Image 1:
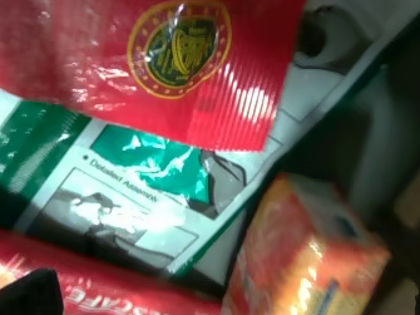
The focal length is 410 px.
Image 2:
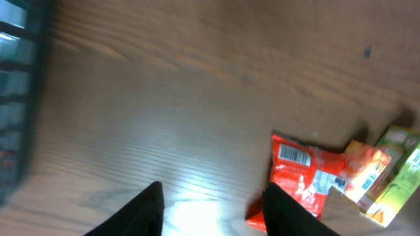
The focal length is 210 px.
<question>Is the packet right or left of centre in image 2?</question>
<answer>Right</answer>
